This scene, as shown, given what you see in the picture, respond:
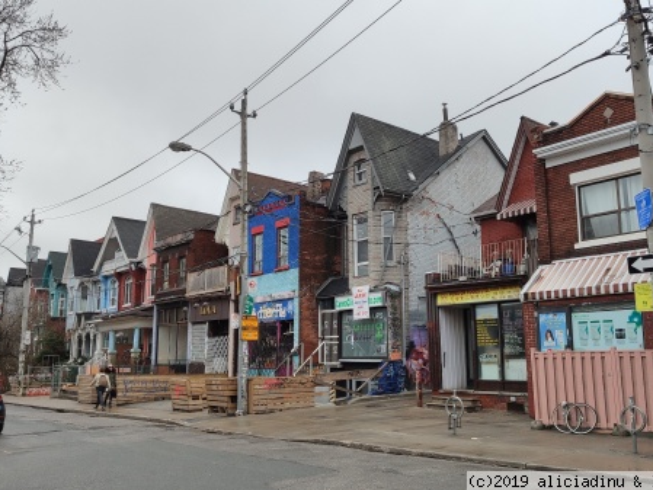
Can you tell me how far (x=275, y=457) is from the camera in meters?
12.0

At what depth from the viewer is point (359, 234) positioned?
26579 mm

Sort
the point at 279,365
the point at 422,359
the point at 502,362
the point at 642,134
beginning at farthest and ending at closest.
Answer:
the point at 279,365, the point at 422,359, the point at 502,362, the point at 642,134

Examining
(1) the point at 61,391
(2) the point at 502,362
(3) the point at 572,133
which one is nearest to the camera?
(3) the point at 572,133

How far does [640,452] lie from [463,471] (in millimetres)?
3296

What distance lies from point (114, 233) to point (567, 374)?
3727cm

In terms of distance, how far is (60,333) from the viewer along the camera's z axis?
5069 cm

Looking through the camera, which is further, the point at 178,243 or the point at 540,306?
the point at 178,243

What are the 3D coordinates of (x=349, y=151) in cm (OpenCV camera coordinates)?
(98, -392, 2740)

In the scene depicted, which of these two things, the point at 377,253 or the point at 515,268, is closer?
the point at 515,268

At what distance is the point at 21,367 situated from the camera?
35.7 metres

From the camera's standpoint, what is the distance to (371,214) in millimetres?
25721

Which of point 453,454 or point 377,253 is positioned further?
point 377,253

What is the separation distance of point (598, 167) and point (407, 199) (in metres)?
10.7

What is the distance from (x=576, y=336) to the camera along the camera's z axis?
15.9 meters

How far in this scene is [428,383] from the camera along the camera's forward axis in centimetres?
2372

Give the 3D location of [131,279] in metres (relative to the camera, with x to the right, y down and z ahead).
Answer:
(-12.65, 2.27, 42.78)

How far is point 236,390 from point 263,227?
11181mm

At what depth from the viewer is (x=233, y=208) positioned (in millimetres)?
33987

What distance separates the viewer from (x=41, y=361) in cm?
4753

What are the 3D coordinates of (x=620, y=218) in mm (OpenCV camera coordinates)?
(7136, -636, 15604)

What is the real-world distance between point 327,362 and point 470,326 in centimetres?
745

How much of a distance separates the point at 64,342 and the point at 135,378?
1020 inches
